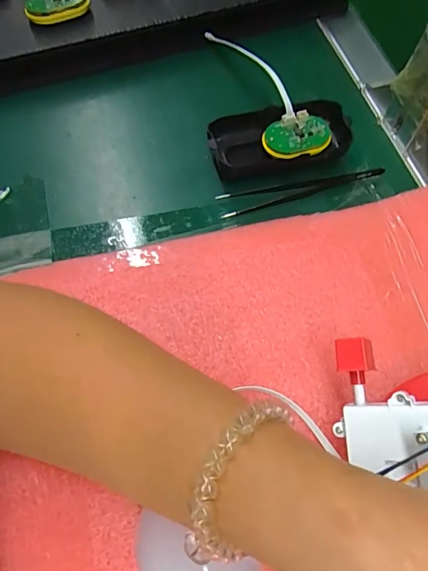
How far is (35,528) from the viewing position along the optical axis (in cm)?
23.1

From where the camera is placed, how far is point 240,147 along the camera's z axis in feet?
1.148

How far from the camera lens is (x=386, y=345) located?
0.911ft

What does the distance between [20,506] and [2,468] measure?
24mm

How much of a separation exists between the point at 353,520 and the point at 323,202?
0.257 metres

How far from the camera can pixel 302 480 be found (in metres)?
0.135

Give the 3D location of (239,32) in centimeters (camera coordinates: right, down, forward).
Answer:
(2.4, -23.9, 40.6)

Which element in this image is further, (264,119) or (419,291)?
(264,119)

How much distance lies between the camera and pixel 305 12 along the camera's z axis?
0.415 m

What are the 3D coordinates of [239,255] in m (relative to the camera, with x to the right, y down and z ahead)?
(0.018, -0.021, 0.302)

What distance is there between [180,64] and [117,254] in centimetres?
21.4

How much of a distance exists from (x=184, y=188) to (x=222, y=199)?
0.033 metres

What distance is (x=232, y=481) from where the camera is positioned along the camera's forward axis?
0.452 ft

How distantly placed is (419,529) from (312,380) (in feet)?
0.481

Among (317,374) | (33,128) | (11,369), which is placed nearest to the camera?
(11,369)

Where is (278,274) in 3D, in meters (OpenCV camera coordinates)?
(0.045, -0.008, 0.297)

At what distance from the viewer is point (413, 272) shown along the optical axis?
0.988ft

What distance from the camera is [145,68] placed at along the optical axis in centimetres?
40.0

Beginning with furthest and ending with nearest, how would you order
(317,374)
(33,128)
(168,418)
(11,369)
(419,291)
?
(33,128)
(419,291)
(317,374)
(11,369)
(168,418)

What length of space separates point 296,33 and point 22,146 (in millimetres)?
287

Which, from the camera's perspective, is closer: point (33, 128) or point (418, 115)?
point (418, 115)

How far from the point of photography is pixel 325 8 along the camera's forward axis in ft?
1.377

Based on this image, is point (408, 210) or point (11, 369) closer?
point (11, 369)
